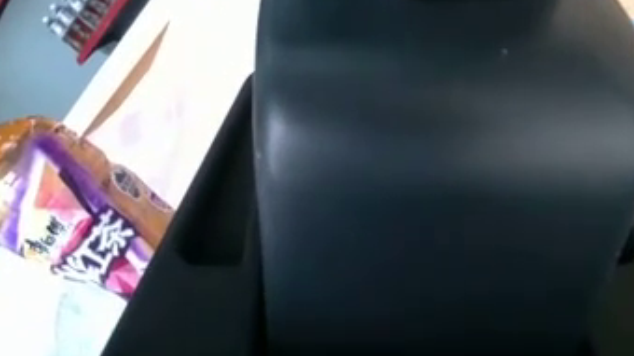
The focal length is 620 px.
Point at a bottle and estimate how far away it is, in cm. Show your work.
Position in the image: (56, 202)
Opposite edges: (4, 246), (66, 128)
Size in pixels = sqrt((66 - 4)**2 + (246 - 128)**2) = 133 px
True size ~ 6.3 cm
Depth = focal length * true size / size in pixels = 620 * 6.3 / 133 = 29.4 cm
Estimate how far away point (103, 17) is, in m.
1.982
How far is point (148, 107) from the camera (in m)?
0.367
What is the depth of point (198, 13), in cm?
37.1
